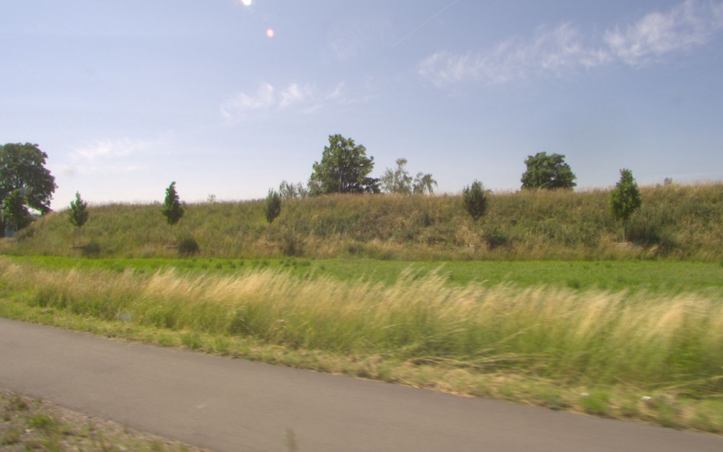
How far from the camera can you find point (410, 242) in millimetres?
41519

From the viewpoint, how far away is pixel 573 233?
128 feet

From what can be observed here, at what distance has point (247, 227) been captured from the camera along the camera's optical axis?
4687 cm

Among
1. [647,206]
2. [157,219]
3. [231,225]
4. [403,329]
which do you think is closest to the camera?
[403,329]

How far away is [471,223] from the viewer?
42996 mm

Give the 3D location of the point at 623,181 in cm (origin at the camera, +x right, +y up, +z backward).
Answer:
(2057, 339, -3774)

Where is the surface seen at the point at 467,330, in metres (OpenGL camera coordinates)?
(1.56, -1.47, -7.05)

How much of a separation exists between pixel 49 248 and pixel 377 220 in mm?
32973

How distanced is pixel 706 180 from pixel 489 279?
32315 mm

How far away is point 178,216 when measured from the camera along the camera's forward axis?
47055 mm

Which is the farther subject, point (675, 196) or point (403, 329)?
point (675, 196)

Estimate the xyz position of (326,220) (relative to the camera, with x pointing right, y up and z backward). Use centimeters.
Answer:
(-325, 47, -4600)

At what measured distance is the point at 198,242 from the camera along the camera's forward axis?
4635 centimetres

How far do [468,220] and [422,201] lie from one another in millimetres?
5190

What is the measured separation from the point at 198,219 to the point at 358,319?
147 ft

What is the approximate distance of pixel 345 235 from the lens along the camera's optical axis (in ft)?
144

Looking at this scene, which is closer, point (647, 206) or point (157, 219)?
point (647, 206)

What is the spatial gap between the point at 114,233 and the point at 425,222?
3182cm

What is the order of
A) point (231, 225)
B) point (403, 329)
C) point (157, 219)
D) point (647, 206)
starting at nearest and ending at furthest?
point (403, 329) → point (647, 206) → point (231, 225) → point (157, 219)

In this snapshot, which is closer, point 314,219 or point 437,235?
point 437,235

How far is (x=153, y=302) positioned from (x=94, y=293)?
3.14 meters

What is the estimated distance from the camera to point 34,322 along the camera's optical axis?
10.8 m

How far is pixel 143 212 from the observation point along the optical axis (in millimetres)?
52538
